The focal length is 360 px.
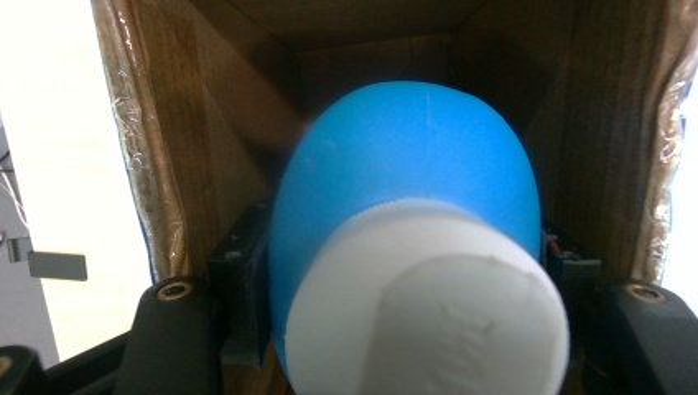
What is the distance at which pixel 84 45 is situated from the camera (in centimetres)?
23.6

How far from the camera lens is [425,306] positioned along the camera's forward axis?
0.176 feet

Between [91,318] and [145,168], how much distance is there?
29.7 centimetres

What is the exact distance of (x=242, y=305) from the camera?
2.84 inches

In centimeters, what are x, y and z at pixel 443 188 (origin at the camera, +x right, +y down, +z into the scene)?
(1.9, -0.2, 7.3)

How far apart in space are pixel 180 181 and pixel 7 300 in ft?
1.125

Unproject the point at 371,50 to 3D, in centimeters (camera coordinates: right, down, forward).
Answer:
(1.3, -9.2, 22.1)

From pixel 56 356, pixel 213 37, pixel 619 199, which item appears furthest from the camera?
pixel 56 356

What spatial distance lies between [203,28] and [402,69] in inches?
6.03

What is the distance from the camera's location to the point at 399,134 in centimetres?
7.4

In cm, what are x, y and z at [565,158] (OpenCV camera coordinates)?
(5.1, -0.9, 8.5)

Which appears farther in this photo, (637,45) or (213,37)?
(213,37)

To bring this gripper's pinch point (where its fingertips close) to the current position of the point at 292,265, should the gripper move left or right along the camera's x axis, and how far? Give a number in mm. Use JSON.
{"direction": "left", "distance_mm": 22}

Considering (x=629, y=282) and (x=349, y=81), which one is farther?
(x=349, y=81)

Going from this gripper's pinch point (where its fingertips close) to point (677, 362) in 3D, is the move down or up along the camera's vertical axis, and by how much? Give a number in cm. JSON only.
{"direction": "down", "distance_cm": 1.7}

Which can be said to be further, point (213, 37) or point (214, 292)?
point (213, 37)

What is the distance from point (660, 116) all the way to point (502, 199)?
3.1 centimetres

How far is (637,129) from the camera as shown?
0.228 feet

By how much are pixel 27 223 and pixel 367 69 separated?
281mm

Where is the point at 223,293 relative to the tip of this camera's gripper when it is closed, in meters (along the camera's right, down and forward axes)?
(-0.035, 0.012, -0.042)

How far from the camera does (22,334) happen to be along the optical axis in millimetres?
298

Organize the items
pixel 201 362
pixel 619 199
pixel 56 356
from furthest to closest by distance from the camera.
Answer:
pixel 56 356 > pixel 619 199 > pixel 201 362

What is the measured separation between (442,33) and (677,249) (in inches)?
8.44

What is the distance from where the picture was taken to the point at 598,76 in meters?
0.081

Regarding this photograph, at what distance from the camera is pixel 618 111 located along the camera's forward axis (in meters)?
0.075

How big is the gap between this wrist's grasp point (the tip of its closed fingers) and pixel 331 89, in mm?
140

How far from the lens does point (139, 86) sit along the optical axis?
0.064 m
